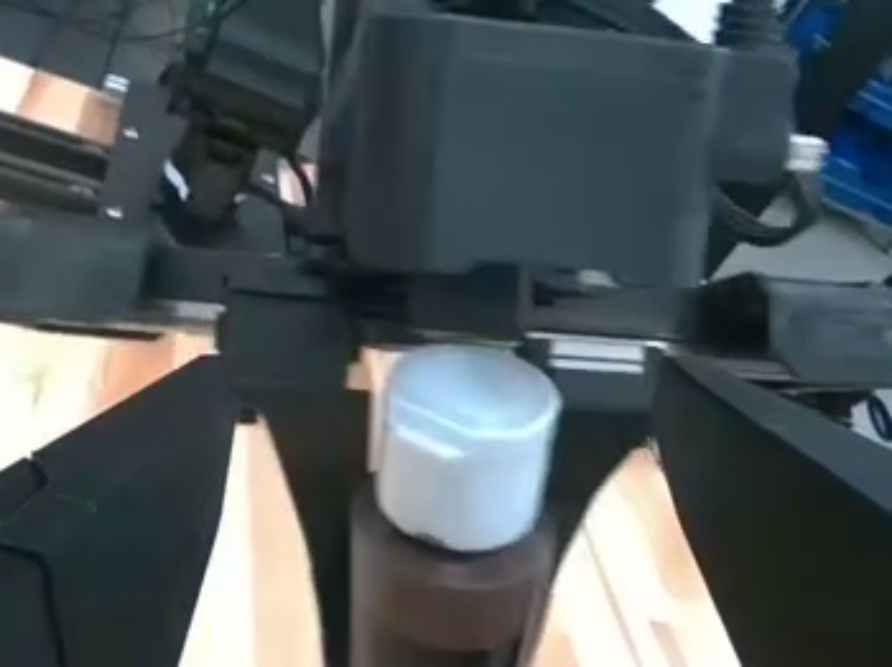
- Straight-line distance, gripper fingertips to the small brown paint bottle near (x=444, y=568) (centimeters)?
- 3.0 centimeters
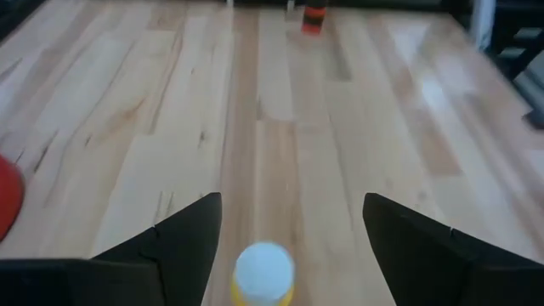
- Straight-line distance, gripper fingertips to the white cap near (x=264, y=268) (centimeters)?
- 3.8 centimeters
